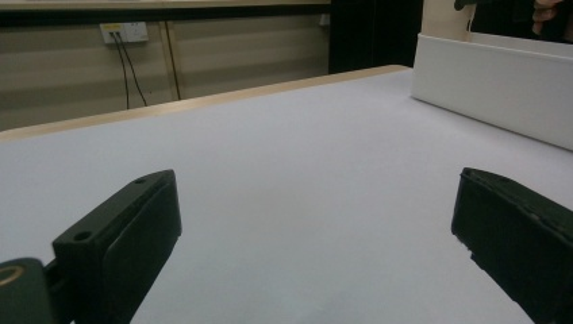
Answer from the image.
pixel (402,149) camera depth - 32.9 cm
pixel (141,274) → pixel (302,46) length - 184.0 cm
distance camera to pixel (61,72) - 116.6 cm
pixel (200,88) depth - 153.8 cm
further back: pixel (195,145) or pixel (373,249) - pixel (195,145)
